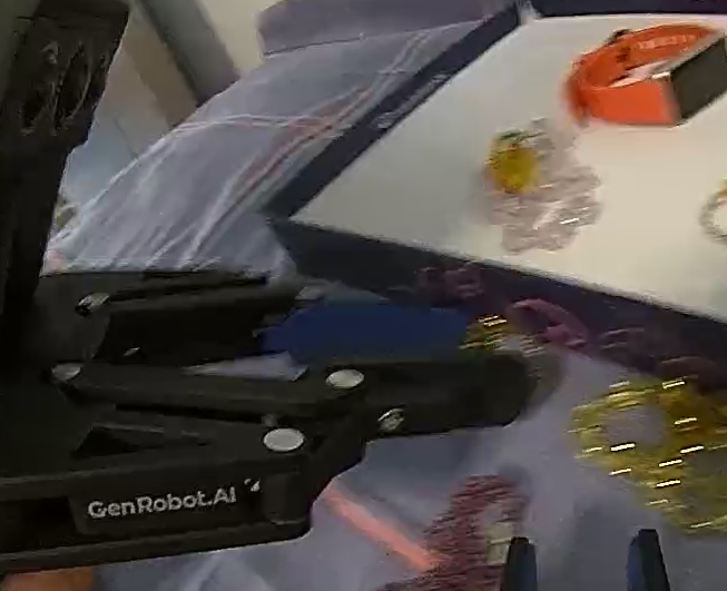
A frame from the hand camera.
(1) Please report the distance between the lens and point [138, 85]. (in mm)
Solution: 739 mm
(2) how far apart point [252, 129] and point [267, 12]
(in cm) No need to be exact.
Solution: 27 cm
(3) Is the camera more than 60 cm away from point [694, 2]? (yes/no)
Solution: no
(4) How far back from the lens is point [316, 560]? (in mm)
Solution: 175 mm
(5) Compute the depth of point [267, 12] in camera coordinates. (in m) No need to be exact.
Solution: 0.66 m
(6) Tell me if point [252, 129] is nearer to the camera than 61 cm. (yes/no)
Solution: yes
